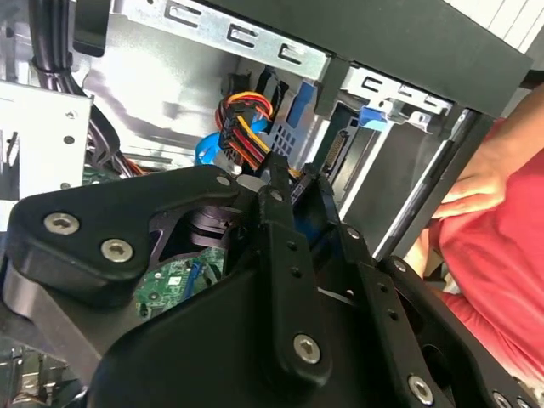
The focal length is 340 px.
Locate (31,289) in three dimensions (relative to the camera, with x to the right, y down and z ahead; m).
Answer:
(-0.047, 0.017, 0.066)

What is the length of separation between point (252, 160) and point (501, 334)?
2.314ft

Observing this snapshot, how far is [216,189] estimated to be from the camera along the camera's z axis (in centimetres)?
10.5

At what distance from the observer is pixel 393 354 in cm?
7.0

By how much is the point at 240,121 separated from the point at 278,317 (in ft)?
0.394

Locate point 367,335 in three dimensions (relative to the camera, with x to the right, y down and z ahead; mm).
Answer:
(23, 32, 80)

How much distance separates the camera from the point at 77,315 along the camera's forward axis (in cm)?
6.4

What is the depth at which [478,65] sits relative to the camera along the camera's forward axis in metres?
0.175

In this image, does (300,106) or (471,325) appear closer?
(300,106)

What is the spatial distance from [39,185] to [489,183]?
1.647 ft

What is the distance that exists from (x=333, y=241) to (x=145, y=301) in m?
0.332

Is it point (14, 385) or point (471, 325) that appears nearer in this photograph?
point (14, 385)

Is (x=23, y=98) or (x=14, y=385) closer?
(x=23, y=98)

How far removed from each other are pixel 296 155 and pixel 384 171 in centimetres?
9.2

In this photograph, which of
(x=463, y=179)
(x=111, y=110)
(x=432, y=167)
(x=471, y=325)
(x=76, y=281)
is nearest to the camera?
(x=76, y=281)

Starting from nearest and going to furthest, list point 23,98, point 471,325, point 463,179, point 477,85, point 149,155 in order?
point 23,98
point 477,85
point 149,155
point 463,179
point 471,325

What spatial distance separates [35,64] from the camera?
12.9 centimetres

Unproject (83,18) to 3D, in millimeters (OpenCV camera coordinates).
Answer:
(-57, -56, 101)

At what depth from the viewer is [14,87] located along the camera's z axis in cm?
10.9

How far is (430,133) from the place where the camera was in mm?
219

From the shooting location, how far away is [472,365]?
8.3 centimetres

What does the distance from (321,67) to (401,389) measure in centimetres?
12.3

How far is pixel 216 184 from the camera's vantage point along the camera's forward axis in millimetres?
108
